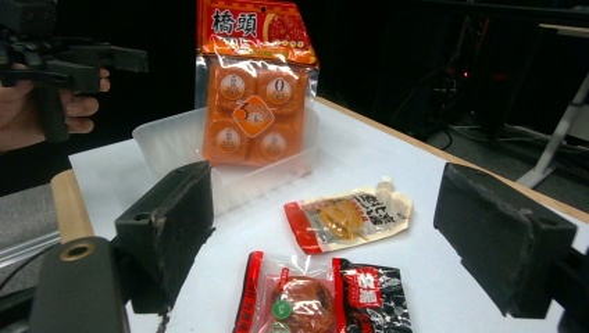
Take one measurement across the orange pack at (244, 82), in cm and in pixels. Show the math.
Actual size ≈ 17.7 cm
Edges: (198, 82), (316, 84)
Apparent size = √((316 - 198)² + (84 - 82)²) = 118 px
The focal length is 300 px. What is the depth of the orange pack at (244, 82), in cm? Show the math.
Distance from the camera = focal length × actual size / apparent size = 300 × 17.7 / 118 = 45.0 cm
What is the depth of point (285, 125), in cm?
45.3
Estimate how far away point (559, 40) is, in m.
1.550
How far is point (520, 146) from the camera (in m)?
1.764
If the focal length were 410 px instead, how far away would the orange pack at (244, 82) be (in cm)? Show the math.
Distance from the camera = focal length × actual size / apparent size = 410 × 17.7 / 118 = 61.5 cm
